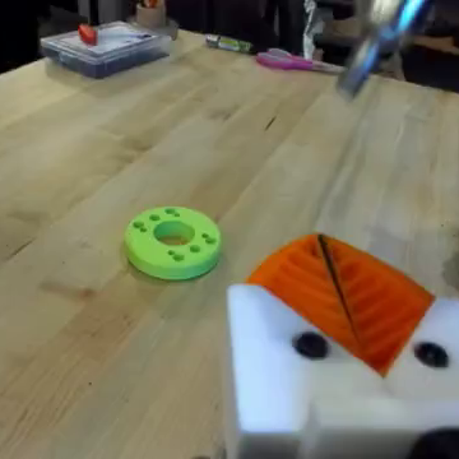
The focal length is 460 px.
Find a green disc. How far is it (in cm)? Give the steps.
Pixel: (172, 233)
Edges: (125, 243), (221, 243)
Apparent size = 221 - 125 = 96 px
Actual size: about 8.5 cm
Distance from the camera = focal length * actual size / apparent size = 460 * 8.5 / 96 = 40.7 cm
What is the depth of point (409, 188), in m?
0.567
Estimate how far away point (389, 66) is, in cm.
139.3
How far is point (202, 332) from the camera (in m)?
0.361
